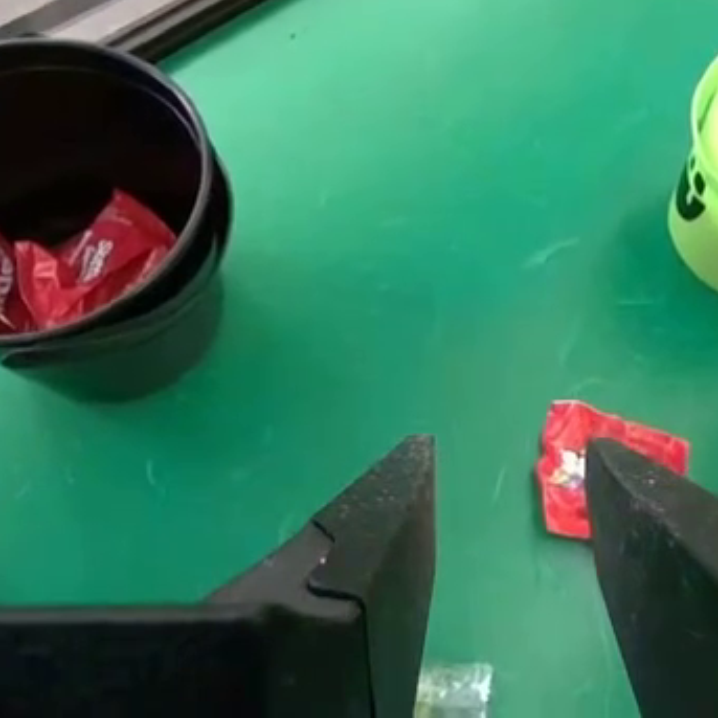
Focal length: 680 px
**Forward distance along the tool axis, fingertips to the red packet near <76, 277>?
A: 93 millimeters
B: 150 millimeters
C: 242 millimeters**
C

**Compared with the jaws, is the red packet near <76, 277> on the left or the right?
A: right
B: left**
B

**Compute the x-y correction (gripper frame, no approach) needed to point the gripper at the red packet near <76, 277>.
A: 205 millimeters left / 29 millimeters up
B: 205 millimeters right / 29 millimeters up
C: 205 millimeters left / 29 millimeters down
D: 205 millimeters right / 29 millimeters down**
C

